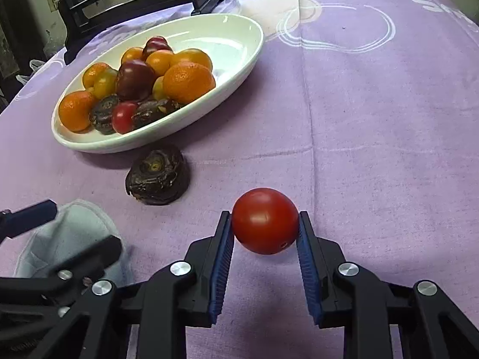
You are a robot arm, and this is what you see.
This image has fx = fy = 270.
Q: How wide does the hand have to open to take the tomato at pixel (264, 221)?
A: 1.1 inches.
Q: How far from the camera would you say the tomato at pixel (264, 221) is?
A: 4.1 inches.
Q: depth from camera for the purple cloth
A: 7.4 inches.
